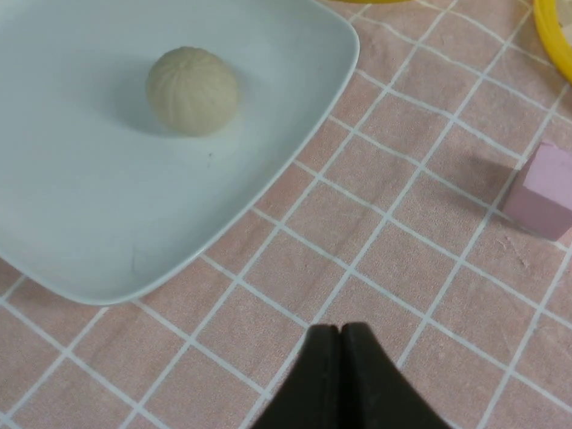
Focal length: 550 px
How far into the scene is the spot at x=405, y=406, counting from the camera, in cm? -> Maybe 8.0 cm.
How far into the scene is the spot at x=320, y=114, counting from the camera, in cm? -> Maybe 32.8 cm.
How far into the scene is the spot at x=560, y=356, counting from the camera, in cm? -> Maybe 27.9 cm.
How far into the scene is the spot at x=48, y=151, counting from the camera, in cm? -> Maybe 34.2 cm.
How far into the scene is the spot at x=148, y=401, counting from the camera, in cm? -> Maybe 27.8 cm.
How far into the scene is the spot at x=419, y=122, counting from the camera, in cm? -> Maybe 34.8 cm.
